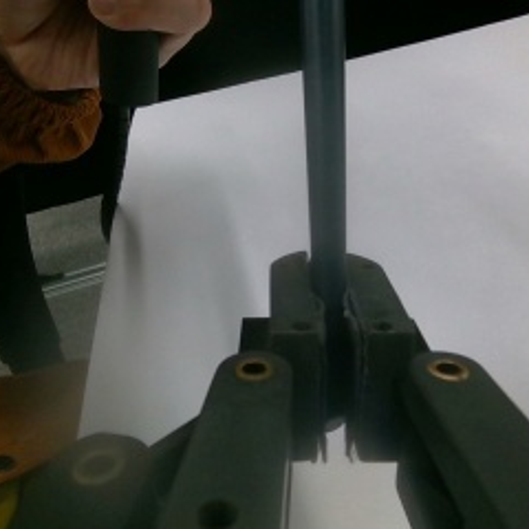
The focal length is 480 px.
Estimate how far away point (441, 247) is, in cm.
26.1
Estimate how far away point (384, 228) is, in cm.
28.3
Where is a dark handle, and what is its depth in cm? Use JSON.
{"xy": [128, 49], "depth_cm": 18.3}
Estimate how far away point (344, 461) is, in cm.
18.2
